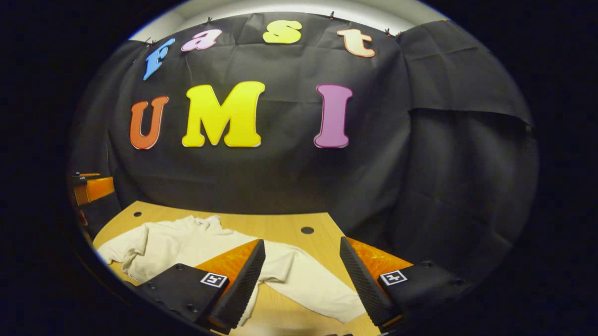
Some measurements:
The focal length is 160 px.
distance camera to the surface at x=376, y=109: 24.6 inches
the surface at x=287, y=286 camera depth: 12.1 inches
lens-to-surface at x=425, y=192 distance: 20.3 inches
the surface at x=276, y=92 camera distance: 22.5 inches
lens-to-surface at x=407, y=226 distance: 22.7 inches
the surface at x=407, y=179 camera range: 25.2 inches
